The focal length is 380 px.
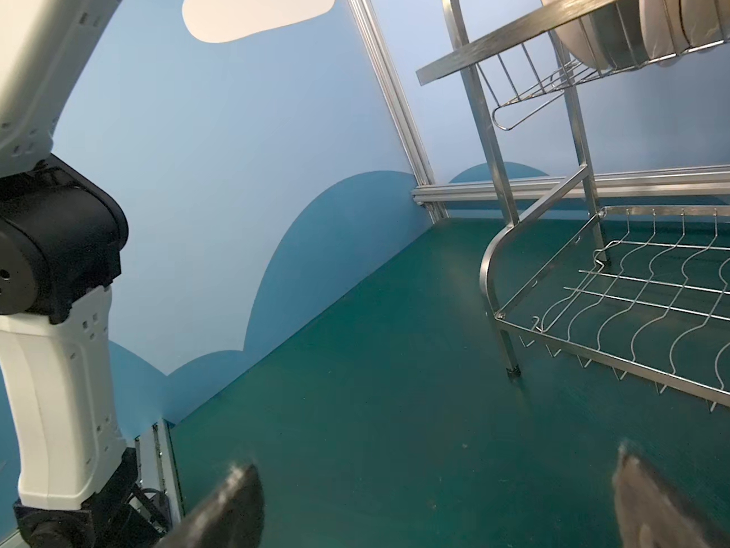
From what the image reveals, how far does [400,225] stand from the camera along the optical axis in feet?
3.088

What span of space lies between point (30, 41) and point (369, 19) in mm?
713

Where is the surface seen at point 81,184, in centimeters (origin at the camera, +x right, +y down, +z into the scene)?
(-21.5, -6.5, 33.4)

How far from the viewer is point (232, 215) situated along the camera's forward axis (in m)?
0.767

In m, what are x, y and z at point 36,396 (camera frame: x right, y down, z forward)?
(-0.252, 0.090, 0.345)

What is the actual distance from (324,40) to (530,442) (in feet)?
2.595

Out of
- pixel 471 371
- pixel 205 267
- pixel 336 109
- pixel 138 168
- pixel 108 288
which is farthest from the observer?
pixel 336 109

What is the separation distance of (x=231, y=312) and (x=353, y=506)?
48.3 cm

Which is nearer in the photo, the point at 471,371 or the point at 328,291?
the point at 471,371

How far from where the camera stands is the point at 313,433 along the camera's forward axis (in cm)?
52.4

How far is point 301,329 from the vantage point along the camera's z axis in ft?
2.728

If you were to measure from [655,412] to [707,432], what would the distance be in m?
0.040

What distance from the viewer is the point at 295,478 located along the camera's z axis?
47.6 cm

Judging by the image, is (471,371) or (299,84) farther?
(299,84)

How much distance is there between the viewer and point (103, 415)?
0.390 m

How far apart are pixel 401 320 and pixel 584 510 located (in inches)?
16.14

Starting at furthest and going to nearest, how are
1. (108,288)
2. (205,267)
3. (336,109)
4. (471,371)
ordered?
(336,109)
(205,267)
(471,371)
(108,288)

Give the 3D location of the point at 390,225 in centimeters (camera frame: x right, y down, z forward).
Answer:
(6.9, -11.3, 92.9)

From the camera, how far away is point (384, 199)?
91.3 centimetres

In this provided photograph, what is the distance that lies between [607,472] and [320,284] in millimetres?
656

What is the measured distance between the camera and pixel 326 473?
0.454m

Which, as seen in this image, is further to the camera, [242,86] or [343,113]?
[343,113]

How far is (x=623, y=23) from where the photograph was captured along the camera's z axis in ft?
0.648
